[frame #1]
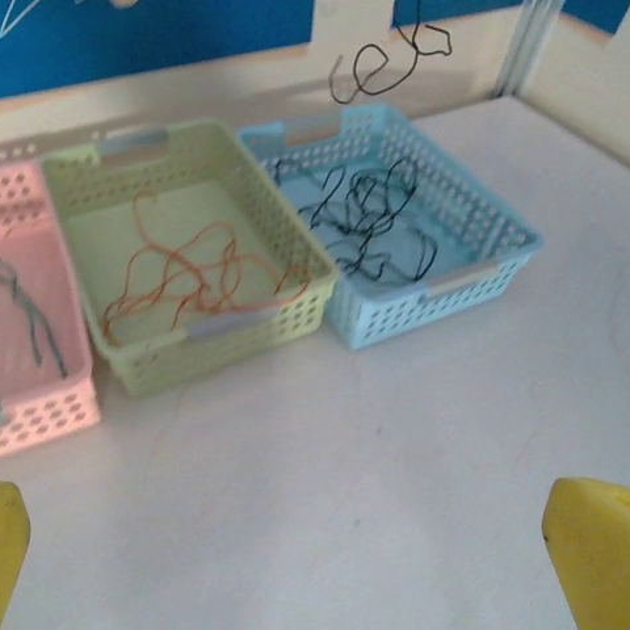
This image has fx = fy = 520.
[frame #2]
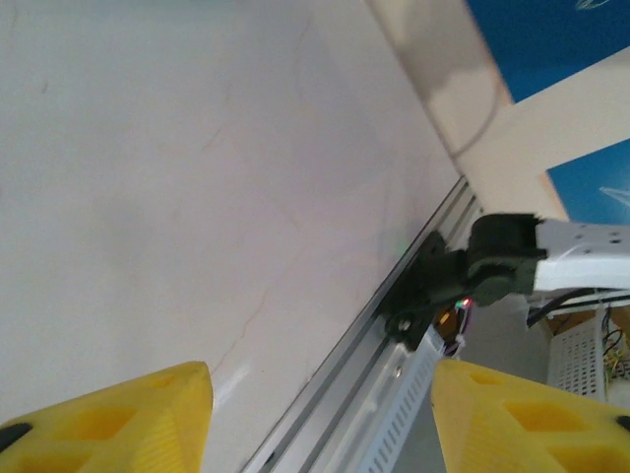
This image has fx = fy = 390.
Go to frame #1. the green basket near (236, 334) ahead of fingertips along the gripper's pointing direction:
32 cm
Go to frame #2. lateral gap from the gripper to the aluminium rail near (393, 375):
right 8 cm
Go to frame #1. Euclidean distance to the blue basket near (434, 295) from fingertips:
39 cm
